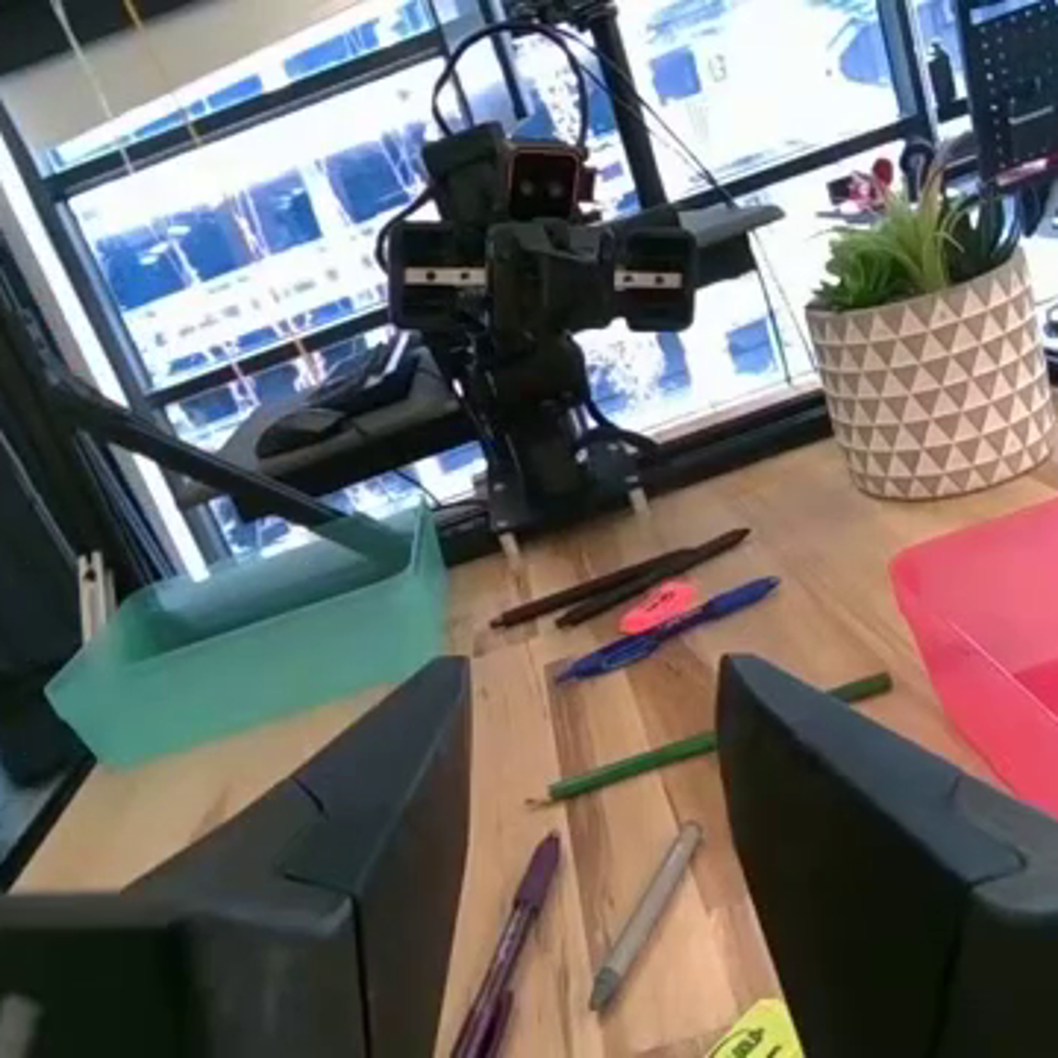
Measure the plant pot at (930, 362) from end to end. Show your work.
Actual size: about 12.7 cm
Edges: (916, 296), (966, 493)
Apparent size = sqrt((966 - 916)^2 + (493 - 296)^2) = 203 px
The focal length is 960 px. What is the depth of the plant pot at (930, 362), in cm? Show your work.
Depth = focal length * actual size / apparent size = 960 * 12.7 / 203 = 60.1 cm
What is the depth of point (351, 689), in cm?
61.7
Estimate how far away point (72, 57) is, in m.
3.296
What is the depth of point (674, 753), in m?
0.432
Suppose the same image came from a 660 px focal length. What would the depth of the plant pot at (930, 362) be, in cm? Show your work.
Depth = focal length * actual size / apparent size = 660 * 12.7 / 203 = 41.3 cm
